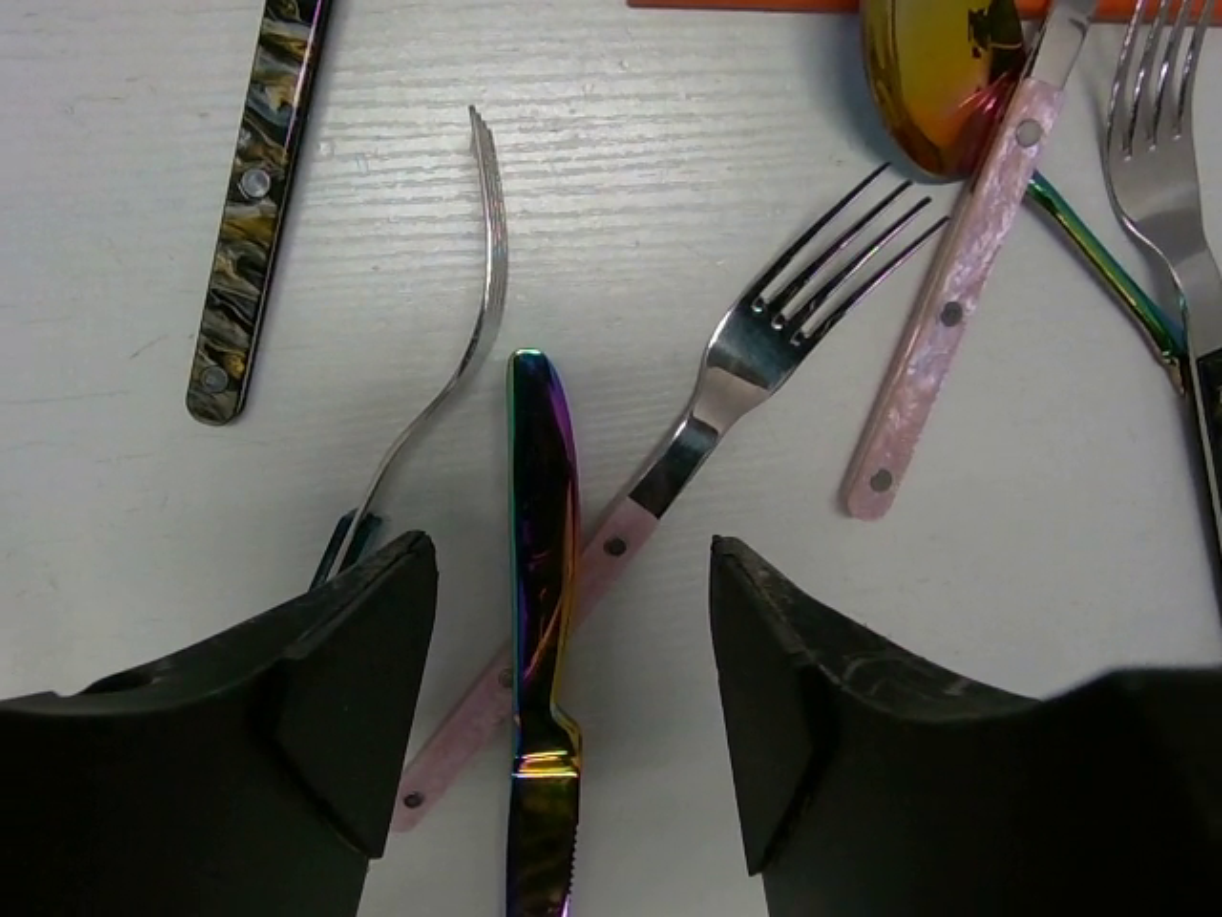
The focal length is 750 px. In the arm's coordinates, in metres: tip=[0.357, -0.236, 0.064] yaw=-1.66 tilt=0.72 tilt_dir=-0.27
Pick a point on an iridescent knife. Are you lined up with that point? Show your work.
Iridescent knife: pixel (539, 497)
Going straight down, the gripper lands at: (554, 509)
Error right in the picture ≈ -0.003 m
Error up in the picture ≈ 0.004 m
Picture right, in the arm's axes = (cos(yaw), sin(yaw)) = (cos(-1.66), sin(-1.66)) = (-0.089, -0.996)
Picture up, in the arm's axes = (-sin(yaw), cos(yaw)) = (0.996, -0.089)
Move = error right × picture right + error up × picture up = -0.003 × (-0.089, -0.996) + 0.004 × (0.996, -0.089) = (0.004, 0.003) m
Target = tip + move = (0.357, -0.236) + (0.004, 0.003) = (0.361, -0.233) m
Length of the move = √(0.004² + 0.003²) = 0.005 m
Lined up (within 0.02 m)? 0.005 < 0.02, so yes
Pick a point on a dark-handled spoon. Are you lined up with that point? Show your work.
Dark-handled spoon: pixel (258, 191)
Going straight down, the gripper lands at: (554, 509)
Error right in the picture ≈ -0.065 m
Error up in the picture ≈ 0.075 m
Picture right, in the arm's axes = (cos(yaw), sin(yaw)) = (cos(-1.66), sin(-1.66)) = (-0.089, -0.996)
Picture up, in the arm's axes = (-sin(yaw), cos(yaw)) = (0.996, -0.089)
Move = error right × picture right + error up × picture up = -0.065 × (-0.089, -0.996) + 0.075 × (0.996, -0.089) = (0.080, 0.058) m
Target = tip + move = (0.357, -0.236) + (0.080, 0.058) = (0.437, -0.178) m
Length of the move = √(0.080² + 0.058²) = 0.099 m
Lined up (within 0.02 m)? 0.099 ≥ 0.02, so no
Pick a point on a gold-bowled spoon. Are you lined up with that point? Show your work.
Gold-bowled spoon: pixel (936, 86)
Going straight down, the gripper lands at: (554, 509)
Error right in the picture ≈ 0.088 m
Error up in the picture ≈ 0.098 m
Picture right, in the arm's axes = (cos(yaw), sin(yaw)) = (cos(-1.66), sin(-1.66)) = (-0.089, -0.996)
Picture up, in the arm's axes = (-sin(yaw), cos(yaw)) = (0.996, -0.089)
Move = error right × picture right + error up × picture up = 0.088 × (-0.089, -0.996) + 0.098 × (0.996, -0.089) = (0.090, -0.096) m
Target = tip + move = (0.357, -0.236) + (0.090, -0.096) = (0.447, -0.332) m
Length of the move = √(0.090² + (-0.096)²) = 0.132 m
Lined up (within 0.02 m)? 0.132 ≥ 0.02, so no
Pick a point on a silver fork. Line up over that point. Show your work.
Silver fork: pixel (480, 333)
Going straight down, the gripper lands at: (554, 509)
Error right in the picture ≈ -0.017 m
Error up in the picture ≈ 0.043 m
Picture right, in the arm's axes = (cos(yaw), sin(yaw)) = (cos(-1.66), sin(-1.66)) = (-0.089, -0.996)
Picture up, in the arm's axes = (-sin(yaw), cos(yaw)) = (0.996, -0.089)
Move = error right × picture right + error up × picture up = -0.017 × (-0.089, -0.996) + 0.043 × (0.996, -0.089) = (0.044, 0.013) m
Target = tip + move = (0.357, -0.236) + (0.044, 0.013) = (0.401, -0.223) m
Length of the move = √(0.044² + 0.013²) = 0.046 m
Already lined up (within 0.02 m)? 0.046 ≥ 0.02, so no
